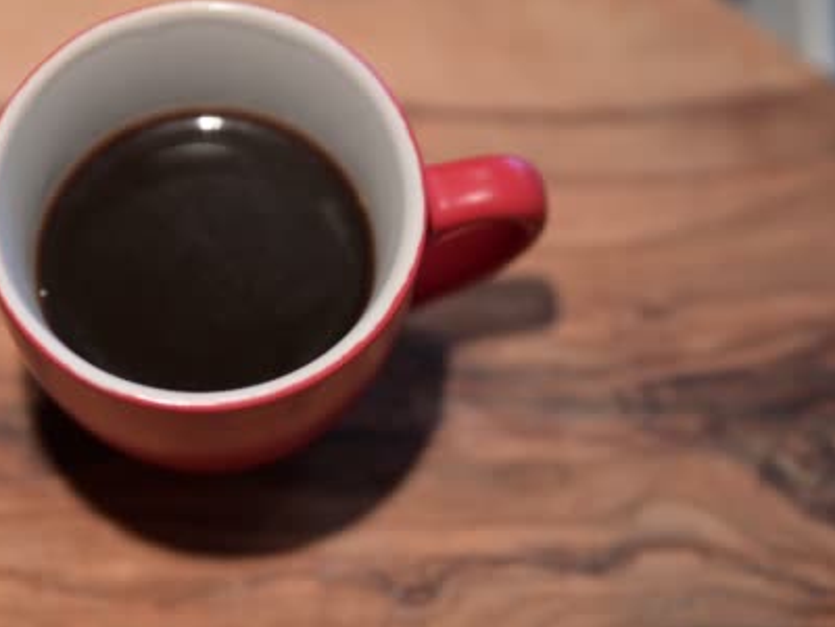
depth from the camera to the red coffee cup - 14.7 inches.
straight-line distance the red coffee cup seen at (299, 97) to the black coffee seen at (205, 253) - 1.5 inches.
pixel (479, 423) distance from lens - 15.7 inches.
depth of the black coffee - 14.7 inches.
